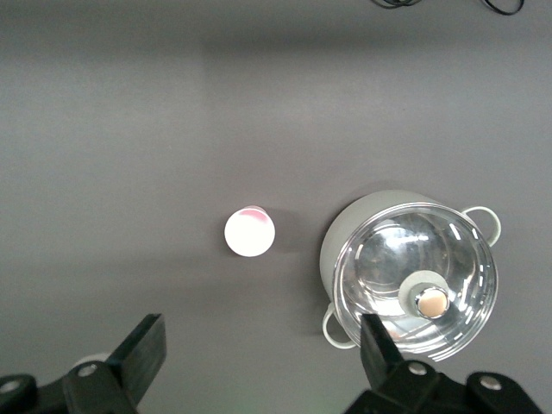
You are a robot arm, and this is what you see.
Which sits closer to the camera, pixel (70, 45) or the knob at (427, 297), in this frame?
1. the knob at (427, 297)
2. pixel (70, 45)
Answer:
1
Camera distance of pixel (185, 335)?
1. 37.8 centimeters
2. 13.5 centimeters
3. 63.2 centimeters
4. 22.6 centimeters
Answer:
3
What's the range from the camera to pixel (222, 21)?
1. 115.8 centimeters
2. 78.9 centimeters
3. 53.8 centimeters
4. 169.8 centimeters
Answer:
3
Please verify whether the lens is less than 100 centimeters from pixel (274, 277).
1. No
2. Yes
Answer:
2
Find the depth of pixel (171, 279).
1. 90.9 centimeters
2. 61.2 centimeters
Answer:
2
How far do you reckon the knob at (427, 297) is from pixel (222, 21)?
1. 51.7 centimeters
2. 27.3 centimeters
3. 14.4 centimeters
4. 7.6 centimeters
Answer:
1
